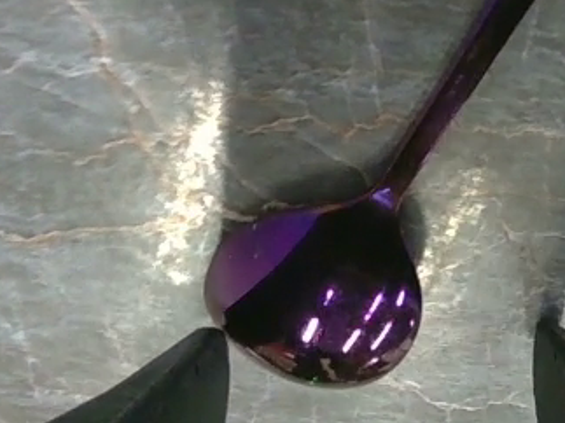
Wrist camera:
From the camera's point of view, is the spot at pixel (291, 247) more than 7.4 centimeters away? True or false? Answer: true
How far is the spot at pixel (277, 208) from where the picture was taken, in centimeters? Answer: Its depth is about 12.9 centimeters.
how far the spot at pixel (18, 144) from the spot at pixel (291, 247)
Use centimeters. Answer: Estimated: 4.7 centimeters.
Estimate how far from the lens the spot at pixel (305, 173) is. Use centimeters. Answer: The depth is 12.2 centimeters.
